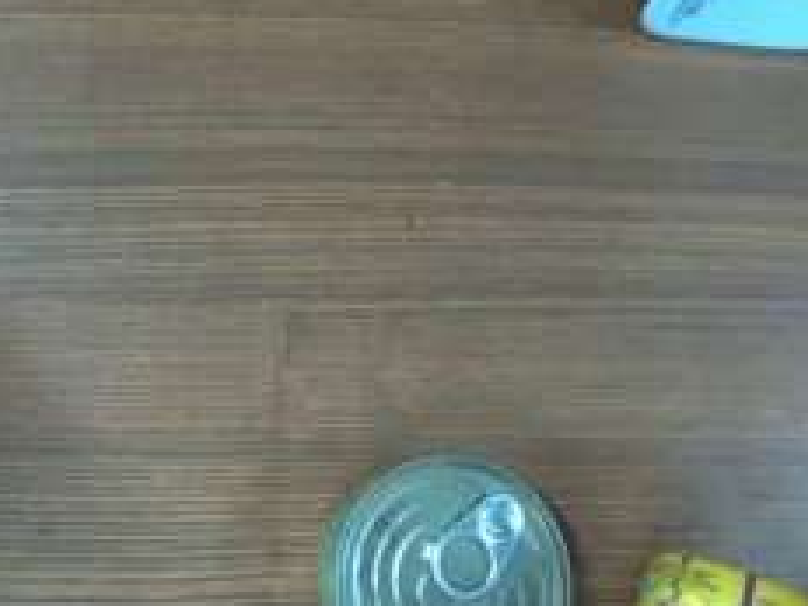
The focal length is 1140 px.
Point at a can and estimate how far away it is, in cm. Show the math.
Position in the image: (445, 565)
Opposite edges: (323, 584), (571, 584)
Size in pixels = 571 - 323 = 248 px
Actual size ≈ 7.7 cm
Distance from the camera = focal length × actual size / size in pixels = 1140 × 7.7 / 248 = 35.4 cm
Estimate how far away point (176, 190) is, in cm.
40.8
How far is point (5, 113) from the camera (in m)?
0.409
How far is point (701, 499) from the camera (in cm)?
39.9
